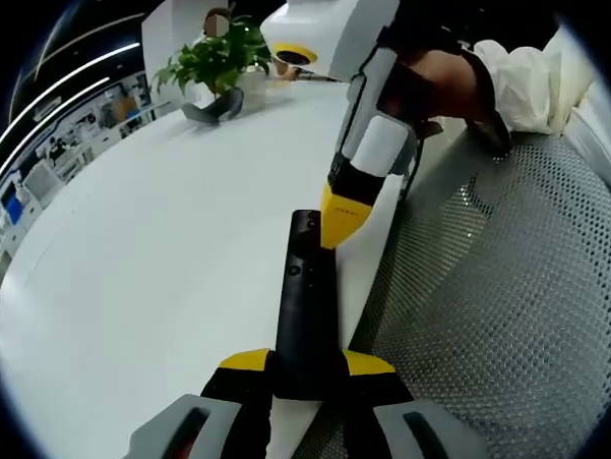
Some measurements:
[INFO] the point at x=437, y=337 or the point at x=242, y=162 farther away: The point at x=242, y=162
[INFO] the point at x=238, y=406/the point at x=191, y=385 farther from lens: The point at x=191, y=385
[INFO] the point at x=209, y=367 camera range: 111 mm
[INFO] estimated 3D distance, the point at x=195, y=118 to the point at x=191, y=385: 530 mm
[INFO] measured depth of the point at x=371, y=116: 84 mm
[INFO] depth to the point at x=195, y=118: 423 mm
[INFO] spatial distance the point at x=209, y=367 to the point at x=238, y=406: 79 mm
